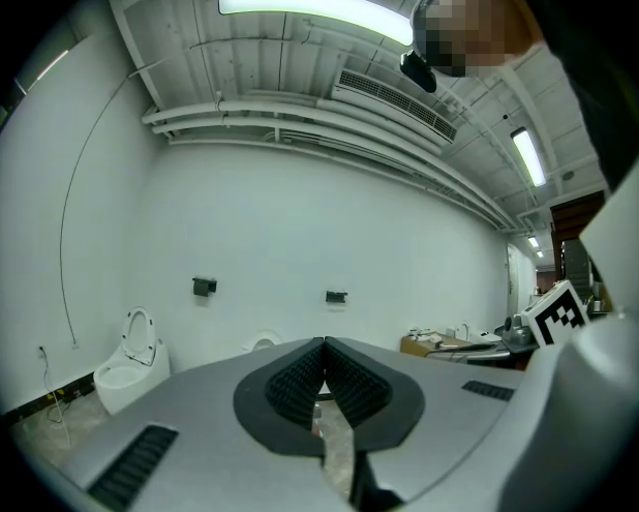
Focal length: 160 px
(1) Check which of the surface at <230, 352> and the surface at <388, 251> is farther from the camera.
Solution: The surface at <388, 251>
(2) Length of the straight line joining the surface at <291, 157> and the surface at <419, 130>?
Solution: ~1.35 m
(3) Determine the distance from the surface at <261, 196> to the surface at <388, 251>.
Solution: ~1.38 m
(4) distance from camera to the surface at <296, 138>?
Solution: ~1.41 m
